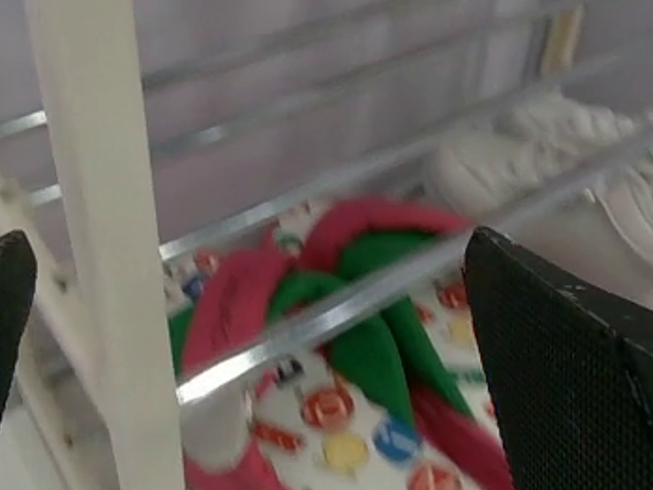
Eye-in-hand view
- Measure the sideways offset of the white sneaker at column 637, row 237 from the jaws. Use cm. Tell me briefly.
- 23.1 centimetres right, approximately.
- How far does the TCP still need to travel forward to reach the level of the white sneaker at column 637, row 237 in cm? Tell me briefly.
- Something like 15.3 centimetres.
